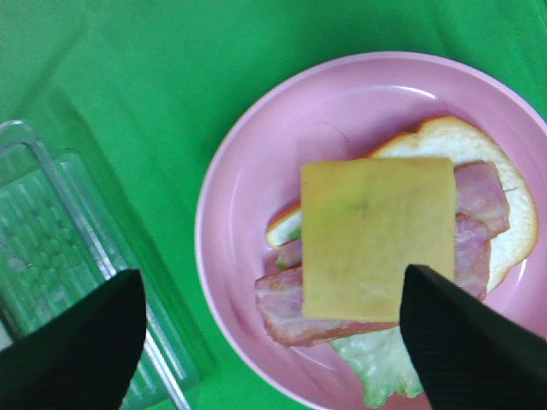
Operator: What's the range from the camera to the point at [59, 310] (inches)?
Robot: I'd say 11.1 inches.
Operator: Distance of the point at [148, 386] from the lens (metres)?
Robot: It's roughly 0.283 metres from the lens.
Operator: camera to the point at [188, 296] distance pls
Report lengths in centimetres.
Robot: About 27.5 centimetres.
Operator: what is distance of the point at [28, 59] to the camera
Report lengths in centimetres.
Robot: 26.5 centimetres or so.
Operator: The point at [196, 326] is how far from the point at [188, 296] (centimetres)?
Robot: That's roughly 2.1 centimetres.
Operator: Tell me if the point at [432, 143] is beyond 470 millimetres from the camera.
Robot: Nope.
